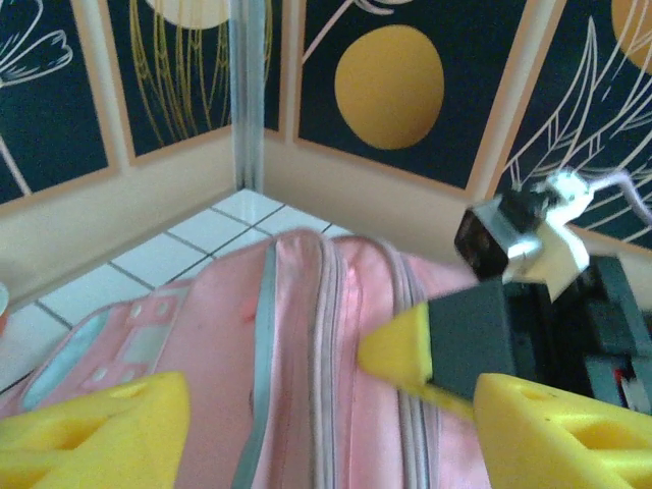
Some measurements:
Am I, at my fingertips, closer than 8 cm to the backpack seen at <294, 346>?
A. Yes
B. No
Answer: B.
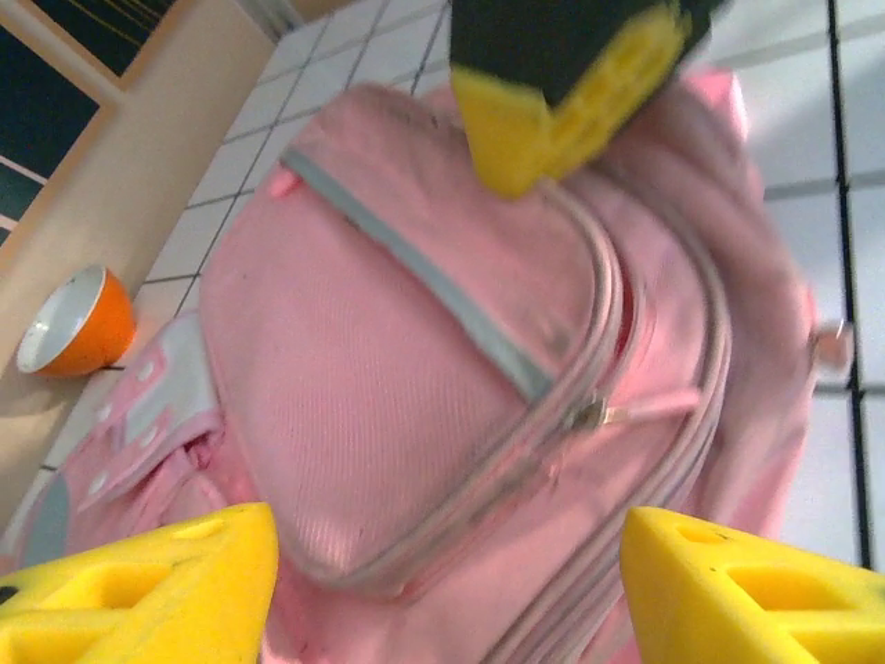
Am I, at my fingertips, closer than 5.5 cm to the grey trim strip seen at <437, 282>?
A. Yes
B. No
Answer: B.
